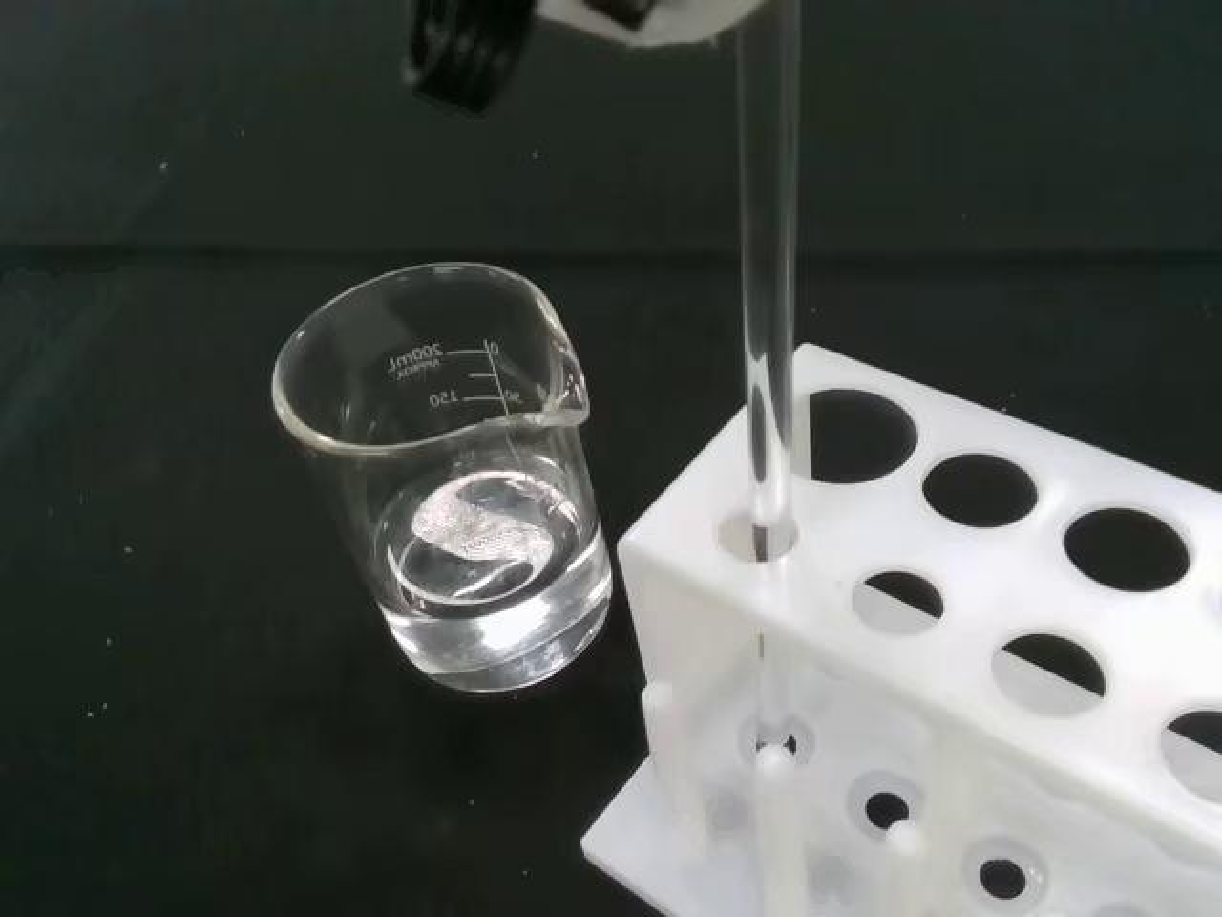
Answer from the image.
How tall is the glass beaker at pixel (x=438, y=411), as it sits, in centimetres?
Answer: 9.9 cm
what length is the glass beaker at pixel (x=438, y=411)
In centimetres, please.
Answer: 11.4 cm
